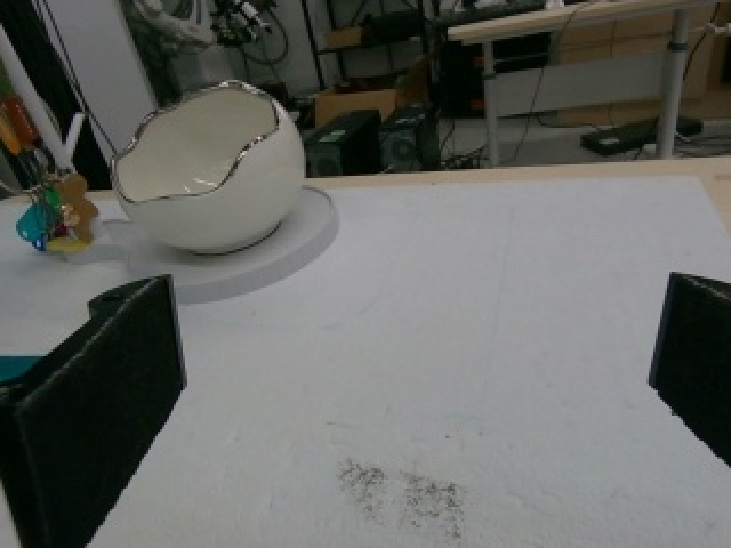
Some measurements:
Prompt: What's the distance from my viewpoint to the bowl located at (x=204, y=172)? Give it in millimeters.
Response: 398 millimeters

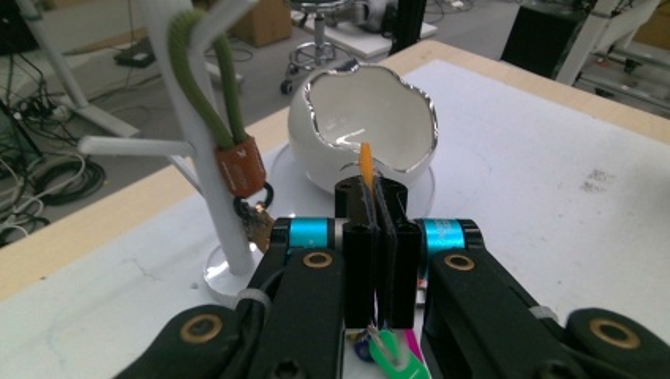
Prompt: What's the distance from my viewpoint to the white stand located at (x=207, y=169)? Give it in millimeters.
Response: 186 millimeters

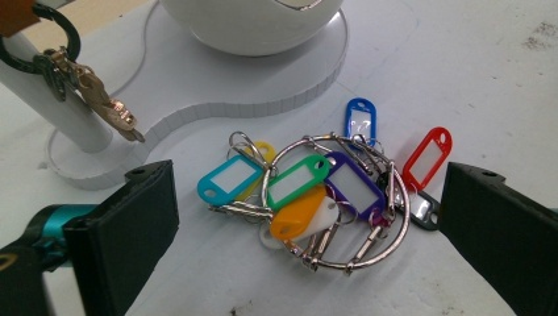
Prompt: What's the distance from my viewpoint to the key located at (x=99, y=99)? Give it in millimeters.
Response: 138 millimeters

